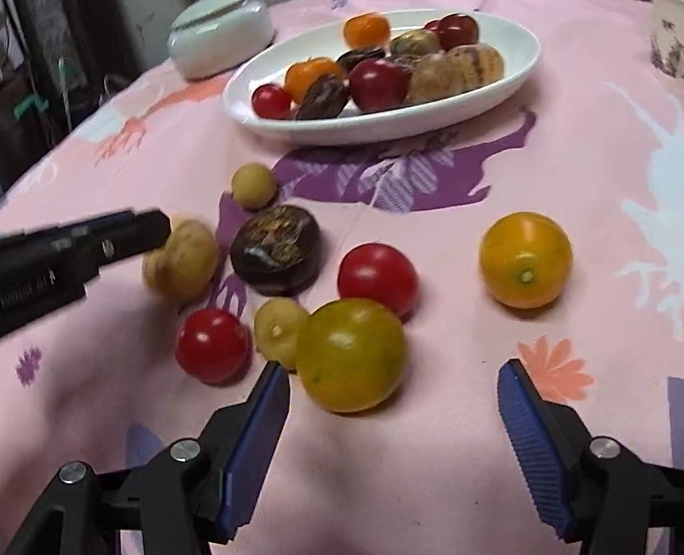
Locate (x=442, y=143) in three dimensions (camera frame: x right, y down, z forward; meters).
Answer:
(0.061, -0.083, 0.239)

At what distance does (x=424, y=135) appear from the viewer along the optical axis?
9.83 inches

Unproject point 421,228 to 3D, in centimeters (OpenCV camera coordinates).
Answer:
(3.8, -2.4, 19.7)

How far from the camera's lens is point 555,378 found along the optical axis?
133mm

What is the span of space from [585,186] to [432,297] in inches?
4.26

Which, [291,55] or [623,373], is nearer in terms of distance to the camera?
[623,373]

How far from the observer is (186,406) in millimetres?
166

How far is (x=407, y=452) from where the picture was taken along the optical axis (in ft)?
0.43

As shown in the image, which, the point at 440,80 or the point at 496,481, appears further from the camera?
the point at 440,80

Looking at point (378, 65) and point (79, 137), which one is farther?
point (79, 137)

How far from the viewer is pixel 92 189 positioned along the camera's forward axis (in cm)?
32.6

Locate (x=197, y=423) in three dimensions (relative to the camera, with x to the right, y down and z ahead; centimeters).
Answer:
(-6.2, 6.1, 15.9)

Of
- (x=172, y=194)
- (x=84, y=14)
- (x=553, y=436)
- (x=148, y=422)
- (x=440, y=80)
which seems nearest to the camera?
(x=553, y=436)

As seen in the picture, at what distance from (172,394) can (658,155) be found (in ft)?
0.97

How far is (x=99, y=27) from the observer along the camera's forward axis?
1136mm

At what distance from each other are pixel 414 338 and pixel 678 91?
0.30m

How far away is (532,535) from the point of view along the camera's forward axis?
0.10 m

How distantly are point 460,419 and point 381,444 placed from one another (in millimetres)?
29

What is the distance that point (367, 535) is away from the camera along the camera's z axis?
4.59 inches

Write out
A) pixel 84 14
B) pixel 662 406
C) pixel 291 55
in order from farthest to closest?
pixel 84 14 > pixel 291 55 > pixel 662 406

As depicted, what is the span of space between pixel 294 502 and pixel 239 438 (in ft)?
0.20

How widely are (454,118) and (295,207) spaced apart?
4.28 inches

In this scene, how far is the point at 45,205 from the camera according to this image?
0.34m
